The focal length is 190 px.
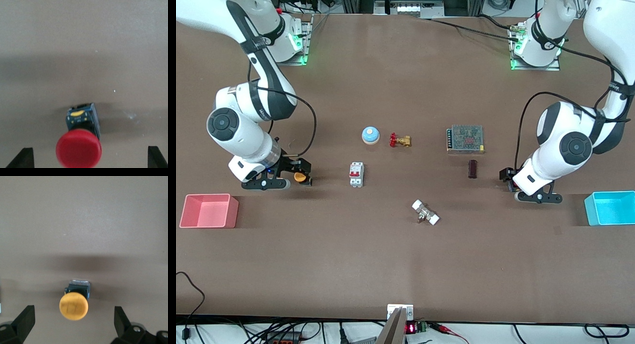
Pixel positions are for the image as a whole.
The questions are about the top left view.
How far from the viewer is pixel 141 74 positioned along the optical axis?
224 mm

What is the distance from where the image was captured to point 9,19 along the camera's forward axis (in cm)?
22.0

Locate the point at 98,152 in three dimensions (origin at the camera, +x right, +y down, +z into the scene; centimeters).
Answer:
(1.4, 6.3, 17.8)

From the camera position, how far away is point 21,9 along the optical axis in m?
0.216

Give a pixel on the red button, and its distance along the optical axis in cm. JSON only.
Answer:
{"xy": [78, 150], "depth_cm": 17.7}

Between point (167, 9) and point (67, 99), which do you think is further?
point (67, 99)

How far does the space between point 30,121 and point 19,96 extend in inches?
1.34

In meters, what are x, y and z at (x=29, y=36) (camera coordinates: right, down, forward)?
(-0.060, -0.054, 0.222)

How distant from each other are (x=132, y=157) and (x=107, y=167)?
0.117ft

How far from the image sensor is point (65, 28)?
21.7cm

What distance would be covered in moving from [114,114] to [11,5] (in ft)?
0.559

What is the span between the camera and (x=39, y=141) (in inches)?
10.00

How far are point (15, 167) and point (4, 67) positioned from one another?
137 millimetres

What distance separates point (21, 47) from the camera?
22.6 centimetres

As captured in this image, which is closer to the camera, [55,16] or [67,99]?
[55,16]

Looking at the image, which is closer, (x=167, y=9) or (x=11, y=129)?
(x=167, y=9)

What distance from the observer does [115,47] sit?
0.218 m

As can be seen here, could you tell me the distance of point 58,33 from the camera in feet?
0.719
